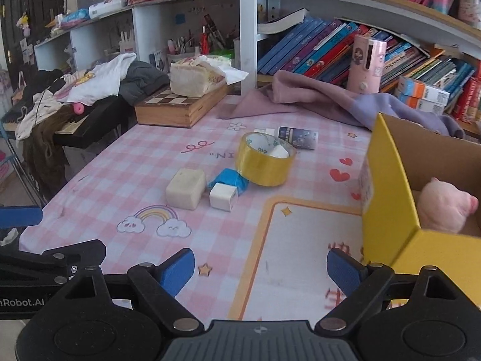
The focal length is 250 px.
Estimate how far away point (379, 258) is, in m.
0.214
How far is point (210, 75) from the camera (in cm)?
47.2
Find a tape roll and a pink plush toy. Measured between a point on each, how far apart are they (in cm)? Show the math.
Tape roll: pixel (263, 169), depth ≈ 32.7 cm
Pink plush toy: pixel (445, 207), depth ≈ 23.9 cm
Offset across the image ≈ 22.3 cm
Depth offset = 32.7 − 23.9 = 8.8 cm
Total distance = √(offset across the image² + depth offset²) = √(22.3² + 8.8²) = 24.0 cm
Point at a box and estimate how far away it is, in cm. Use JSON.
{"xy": [407, 86], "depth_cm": 51.2}
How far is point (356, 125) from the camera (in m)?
0.524
